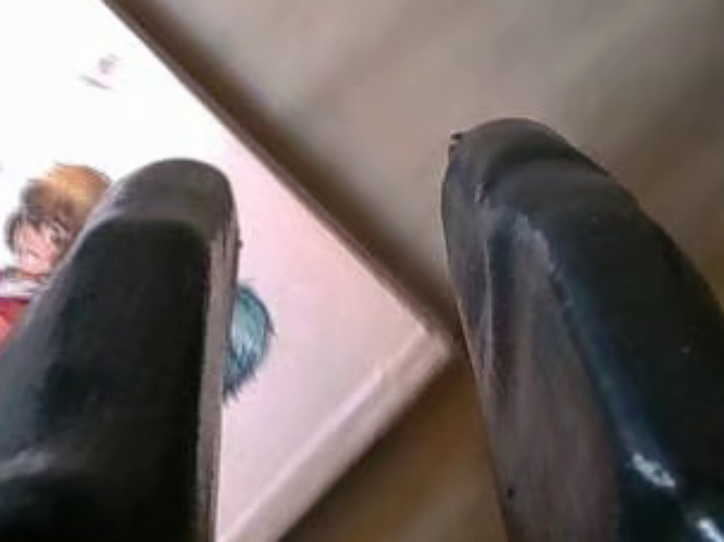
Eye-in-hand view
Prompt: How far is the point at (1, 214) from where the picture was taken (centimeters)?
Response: approximately 17.4 centimeters

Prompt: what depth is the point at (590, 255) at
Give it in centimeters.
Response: approximately 7.1 centimeters

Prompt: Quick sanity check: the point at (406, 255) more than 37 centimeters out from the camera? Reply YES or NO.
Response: NO

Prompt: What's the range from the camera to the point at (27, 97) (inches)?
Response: approximately 6.9 inches

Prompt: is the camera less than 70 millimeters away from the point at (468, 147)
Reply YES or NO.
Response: NO

